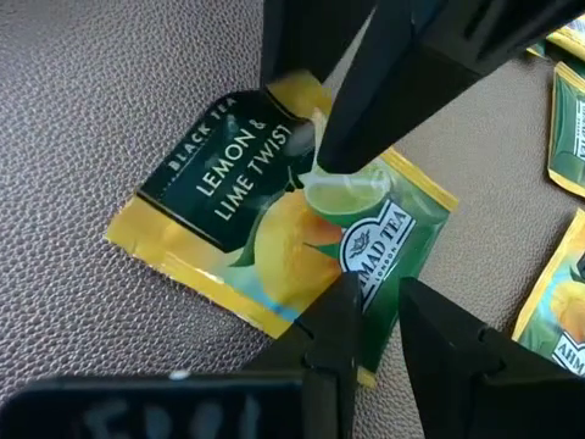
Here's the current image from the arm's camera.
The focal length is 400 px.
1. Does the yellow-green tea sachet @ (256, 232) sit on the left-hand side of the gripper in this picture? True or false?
True
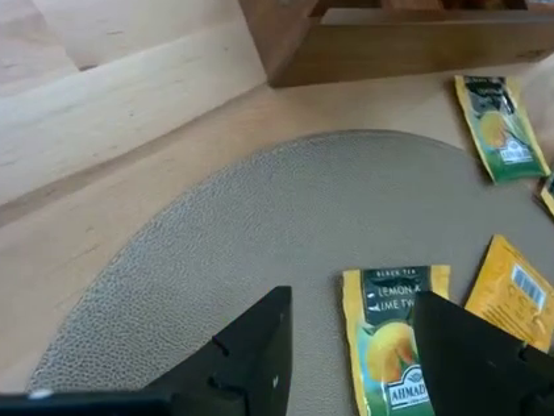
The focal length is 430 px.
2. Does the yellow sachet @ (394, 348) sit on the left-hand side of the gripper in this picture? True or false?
False
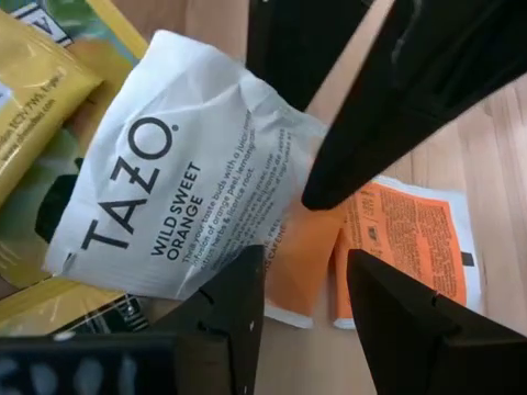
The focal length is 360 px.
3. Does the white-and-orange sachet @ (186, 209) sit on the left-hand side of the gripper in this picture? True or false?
True
